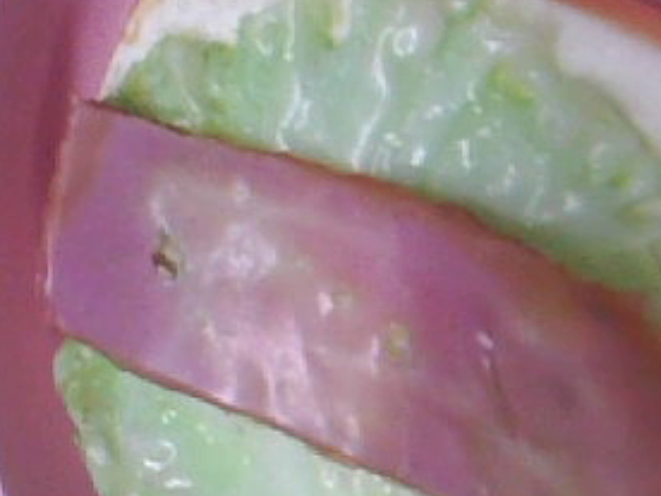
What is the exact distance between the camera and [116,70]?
0.201 meters

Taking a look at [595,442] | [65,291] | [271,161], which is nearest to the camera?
[595,442]

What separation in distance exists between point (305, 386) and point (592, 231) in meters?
0.052

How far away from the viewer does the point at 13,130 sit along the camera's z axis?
21.5 centimetres

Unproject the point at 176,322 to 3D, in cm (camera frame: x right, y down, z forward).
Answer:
(-2.6, 1.2, 19.8)

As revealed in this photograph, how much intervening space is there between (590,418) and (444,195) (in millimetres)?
37

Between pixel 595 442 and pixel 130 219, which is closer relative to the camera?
pixel 595 442

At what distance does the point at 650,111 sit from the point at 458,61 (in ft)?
0.088

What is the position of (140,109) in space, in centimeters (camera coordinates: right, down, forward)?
(-3.2, -2.3, 19.8)

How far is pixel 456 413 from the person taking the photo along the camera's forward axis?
0.172 m

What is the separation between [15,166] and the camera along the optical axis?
0.217m

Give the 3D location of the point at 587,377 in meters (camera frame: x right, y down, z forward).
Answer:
(0.034, 0.017, 0.160)

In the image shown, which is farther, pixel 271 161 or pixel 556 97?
pixel 271 161

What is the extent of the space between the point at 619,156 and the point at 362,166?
3.7 centimetres

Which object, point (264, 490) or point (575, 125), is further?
point (264, 490)

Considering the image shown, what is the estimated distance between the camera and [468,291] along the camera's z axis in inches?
6.65

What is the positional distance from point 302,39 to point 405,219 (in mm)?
32

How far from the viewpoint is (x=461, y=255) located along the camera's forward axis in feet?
0.553

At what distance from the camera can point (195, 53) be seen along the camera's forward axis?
0.629 feet

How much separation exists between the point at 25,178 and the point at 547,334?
0.105 meters

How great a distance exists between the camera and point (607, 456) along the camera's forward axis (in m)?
0.161

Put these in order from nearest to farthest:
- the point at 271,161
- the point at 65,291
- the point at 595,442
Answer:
the point at 595,442
the point at 271,161
the point at 65,291

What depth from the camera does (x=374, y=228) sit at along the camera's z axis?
176mm
